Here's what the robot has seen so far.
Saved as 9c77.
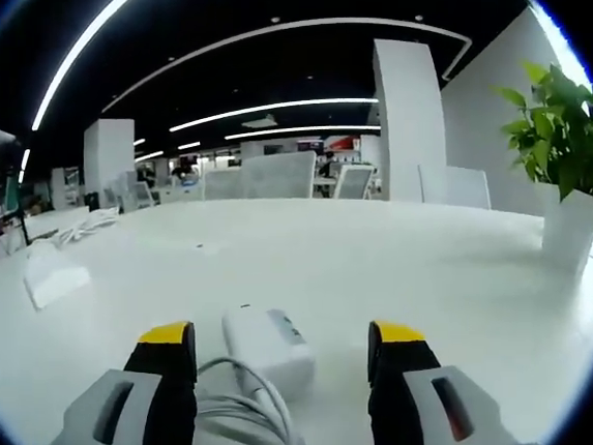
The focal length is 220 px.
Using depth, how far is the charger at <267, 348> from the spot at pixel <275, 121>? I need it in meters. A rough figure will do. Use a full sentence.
Taking depth into account, the charger at <267, 348> and the spot at pixel <275, 121> are 5.2 m apart.
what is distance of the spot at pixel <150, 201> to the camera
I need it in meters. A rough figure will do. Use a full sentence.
The distance between the camera and the spot at pixel <150, 201> comes out to 2.9 m.
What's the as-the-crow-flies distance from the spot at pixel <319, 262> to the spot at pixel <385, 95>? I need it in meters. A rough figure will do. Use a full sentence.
Measured in 3D, the distance from the spot at pixel <319, 262> to the spot at pixel <385, 95> is 2.5 m.
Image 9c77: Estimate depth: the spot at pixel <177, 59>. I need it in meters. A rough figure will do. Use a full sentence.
The distance between the camera and the spot at pixel <177, 59> comes out to 2.1 m.
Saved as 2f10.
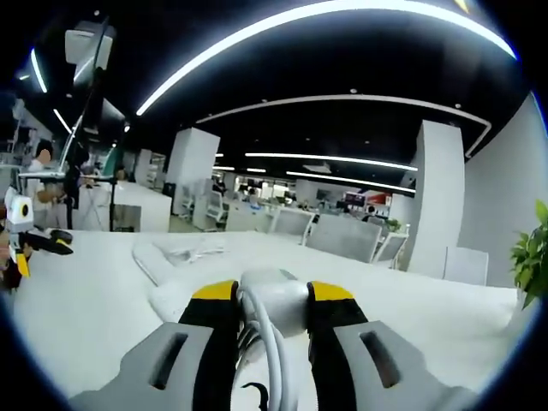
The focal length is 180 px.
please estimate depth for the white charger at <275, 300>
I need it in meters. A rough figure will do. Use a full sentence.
The camera depth at the white charger at <275, 300> is 0.1 m.
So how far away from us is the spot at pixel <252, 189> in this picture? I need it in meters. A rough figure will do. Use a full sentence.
From where the picture was taken, the spot at pixel <252, 189> is about 5.0 m away.
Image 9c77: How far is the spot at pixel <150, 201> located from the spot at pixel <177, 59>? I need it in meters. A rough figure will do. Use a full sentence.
The estimated distance from the spot at pixel <177, 59> to the spot at pixel <150, 201> is 2.2 m.
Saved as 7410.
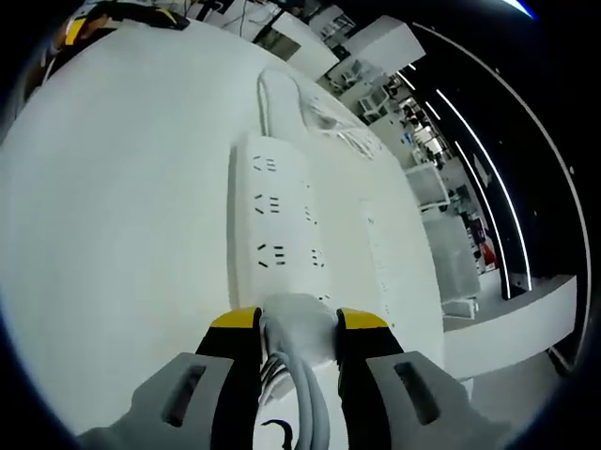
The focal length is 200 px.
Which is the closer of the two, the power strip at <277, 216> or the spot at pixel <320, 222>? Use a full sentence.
Of the two, the power strip at <277, 216> and the spot at pixel <320, 222>, the one nearest the camera is the power strip at <277, 216>.
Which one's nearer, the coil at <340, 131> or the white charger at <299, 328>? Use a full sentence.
In this photo, of the coil at <340, 131> and the white charger at <299, 328>, the one closer to the camera is the white charger.
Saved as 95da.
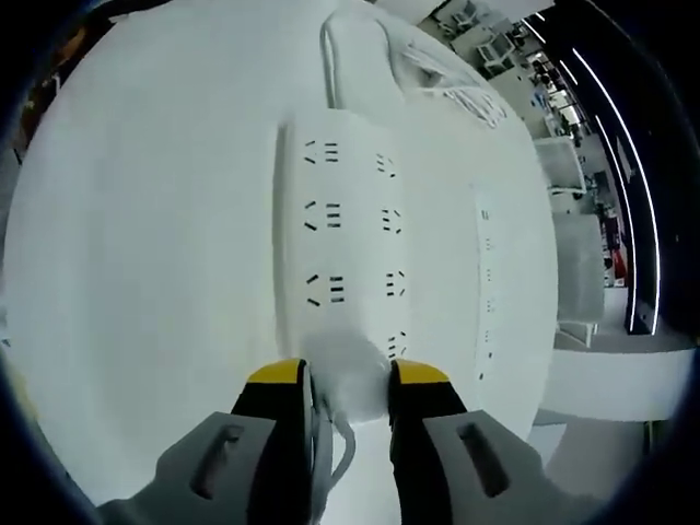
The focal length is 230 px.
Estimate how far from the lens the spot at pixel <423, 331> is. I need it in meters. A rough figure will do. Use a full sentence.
In this image, the depth of the spot at pixel <423, 331> is roughly 0.2 m.
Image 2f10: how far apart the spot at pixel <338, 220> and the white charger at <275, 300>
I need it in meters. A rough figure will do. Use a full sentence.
The actual distance between the spot at pixel <338, 220> and the white charger at <275, 300> is close to 1.1 m.
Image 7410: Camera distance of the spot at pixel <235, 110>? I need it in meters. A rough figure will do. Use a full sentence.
Judging by eye, the spot at pixel <235, 110> is 0.2 m from the camera.
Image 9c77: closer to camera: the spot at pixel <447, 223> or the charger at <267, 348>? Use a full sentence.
In the comparison between the spot at pixel <447, 223> and the charger at <267, 348>, the closer to the camera is the charger at <267, 348>.
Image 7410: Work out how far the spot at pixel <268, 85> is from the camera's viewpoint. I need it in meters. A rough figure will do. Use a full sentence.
The distance between the camera and the spot at pixel <268, 85> comes out to 0.3 m.
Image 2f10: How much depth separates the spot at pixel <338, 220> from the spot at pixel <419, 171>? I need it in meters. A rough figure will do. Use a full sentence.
Seen from the camera, the spot at pixel <419, 171> lies further off than the spot at pixel <338, 220> by about 1.0 m.
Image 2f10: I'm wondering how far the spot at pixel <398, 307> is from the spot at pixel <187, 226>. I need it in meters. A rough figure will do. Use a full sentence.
The real-world distance between the spot at pixel <187, 226> and the spot at pixel <398, 307> is approximately 4.2 m.
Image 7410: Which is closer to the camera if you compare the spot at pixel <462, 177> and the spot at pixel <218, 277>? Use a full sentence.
Between the spot at pixel <462, 177> and the spot at pixel <218, 277>, the lens is nearest to the spot at pixel <218, 277>.
